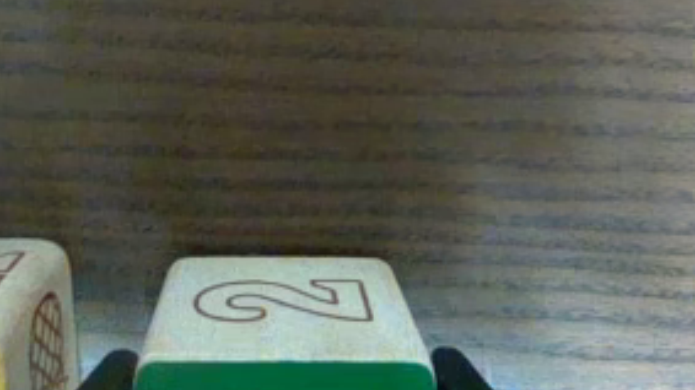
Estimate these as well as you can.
Please verify whether the lens is less than 20 cm from the point at (x=605, y=138). (yes/no) -> yes
The point at (x=617, y=172) — depth? -> about 11 cm
From the camera's point of view, which is nearer: the point at (x=187, y=381) or the point at (x=526, y=99)? -> the point at (x=187, y=381)
distance camera the point at (x=607, y=298) -> about 12 cm
what is distance of the point at (x=349, y=356) to the camera -> about 8 cm
Depth estimate for the point at (x=291, y=69), please. -> about 11 cm
